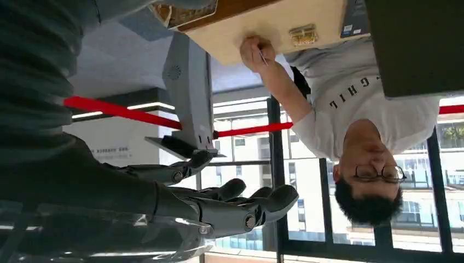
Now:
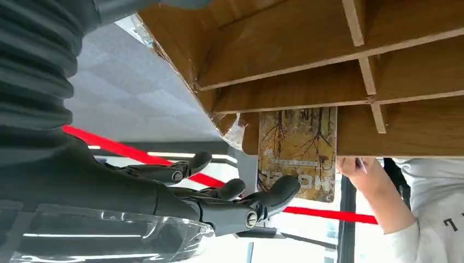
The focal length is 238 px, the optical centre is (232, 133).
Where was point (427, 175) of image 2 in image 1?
[318, 74]
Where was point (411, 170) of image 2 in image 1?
[309, 73]
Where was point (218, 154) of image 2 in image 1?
[151, 102]
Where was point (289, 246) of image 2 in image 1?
[232, 172]
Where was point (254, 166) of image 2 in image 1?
[187, 98]
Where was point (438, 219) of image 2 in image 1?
[326, 103]
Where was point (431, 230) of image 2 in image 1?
[322, 111]
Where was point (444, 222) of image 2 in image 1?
[329, 104]
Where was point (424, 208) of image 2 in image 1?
[318, 98]
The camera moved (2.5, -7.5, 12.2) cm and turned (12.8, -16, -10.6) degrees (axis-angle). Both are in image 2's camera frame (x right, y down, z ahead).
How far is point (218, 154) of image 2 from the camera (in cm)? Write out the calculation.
Same point in image 1: (151, 102)
Lens distortion: small
With the camera's turn undone = (151, 102) rotated by (-12.8, 16, 10.6) degrees = (222, 148)
Disparity in y = 148 - 154 = -6 px, too small to triangulate
Depth ~ 335.8 cm
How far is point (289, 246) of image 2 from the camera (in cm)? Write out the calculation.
Same point in image 1: (232, 172)
Lens distortion: small
With the camera's turn undone = (232, 172) rotated by (-12.8, 16, 10.6) degrees = (289, 238)
Disparity in y = 238 - 246 = -8 px, too small to triangulate
Depth ~ 337.8 cm
